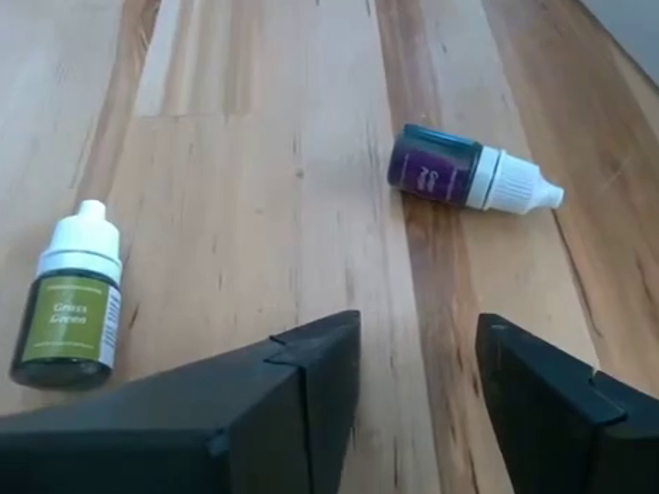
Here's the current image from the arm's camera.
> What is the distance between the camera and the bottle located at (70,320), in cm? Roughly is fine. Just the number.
10
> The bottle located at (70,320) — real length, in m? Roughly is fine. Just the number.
0.05
